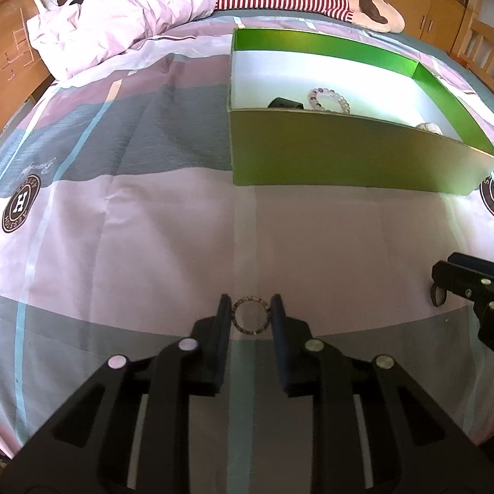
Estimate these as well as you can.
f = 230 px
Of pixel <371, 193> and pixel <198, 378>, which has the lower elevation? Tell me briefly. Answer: The one that's lower is pixel <371, 193>.
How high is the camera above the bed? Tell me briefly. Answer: The camera is 5.8 inches above the bed.
